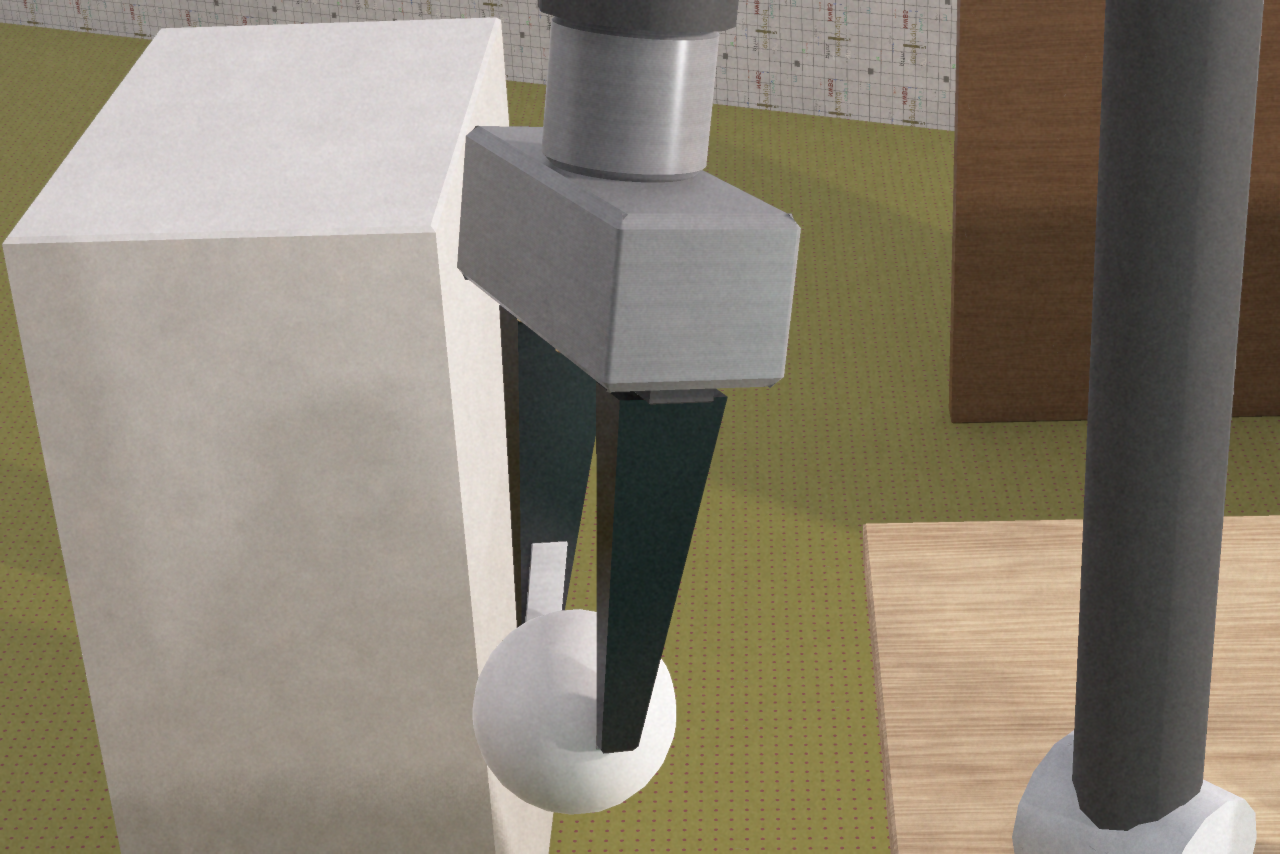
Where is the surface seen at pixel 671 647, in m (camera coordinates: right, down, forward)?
(0.039, 0.271, 2.742)

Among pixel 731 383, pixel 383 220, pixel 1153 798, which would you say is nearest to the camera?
pixel 731 383

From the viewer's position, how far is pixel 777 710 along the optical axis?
8.575 feet

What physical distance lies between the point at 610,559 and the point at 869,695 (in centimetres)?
200.5

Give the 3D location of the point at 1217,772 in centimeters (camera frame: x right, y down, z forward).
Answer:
(32.5, 19.4, 125.5)

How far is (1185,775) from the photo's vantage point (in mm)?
1001

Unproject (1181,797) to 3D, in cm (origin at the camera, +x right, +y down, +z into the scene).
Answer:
(24.5, 16.7, 100.7)

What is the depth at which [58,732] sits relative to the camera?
2.642 metres

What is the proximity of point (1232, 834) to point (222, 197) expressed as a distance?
1.001 metres

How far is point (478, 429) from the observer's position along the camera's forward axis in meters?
1.890

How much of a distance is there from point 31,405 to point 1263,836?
8.397 ft

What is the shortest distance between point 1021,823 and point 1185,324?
280 mm

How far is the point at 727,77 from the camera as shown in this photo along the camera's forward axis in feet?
14.528

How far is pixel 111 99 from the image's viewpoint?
1959 millimetres

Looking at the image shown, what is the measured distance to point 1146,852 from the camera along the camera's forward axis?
1.005m

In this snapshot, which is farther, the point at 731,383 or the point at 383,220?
the point at 383,220

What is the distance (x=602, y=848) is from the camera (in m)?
2.403

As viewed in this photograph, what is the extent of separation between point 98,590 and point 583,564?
1.157m

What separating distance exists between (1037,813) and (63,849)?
64.90 inches

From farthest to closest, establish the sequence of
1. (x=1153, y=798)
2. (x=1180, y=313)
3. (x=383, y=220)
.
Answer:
(x=383, y=220)
(x=1153, y=798)
(x=1180, y=313)

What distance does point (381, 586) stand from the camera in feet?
5.961

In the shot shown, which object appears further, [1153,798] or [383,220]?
[383,220]
